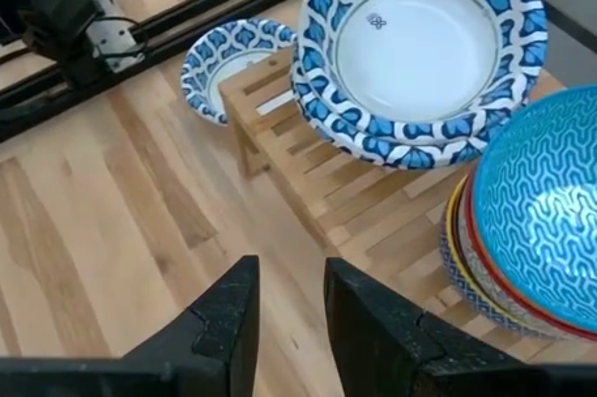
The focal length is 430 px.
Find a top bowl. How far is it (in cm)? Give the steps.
Pixel: (568, 193)
Edge pixels: (568, 90), (568, 321)
Size in the image = 321 - 90 = 231 px
Actual size ~ 11.6 cm
Distance from the camera = focal length * actual size / size in the image = 430 * 11.6 / 231 = 21.6 cm
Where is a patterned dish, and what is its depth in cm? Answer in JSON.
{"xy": [243, 41], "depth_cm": 62.3}
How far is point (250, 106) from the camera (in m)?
0.39
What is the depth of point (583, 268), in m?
0.20
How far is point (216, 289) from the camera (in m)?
0.09
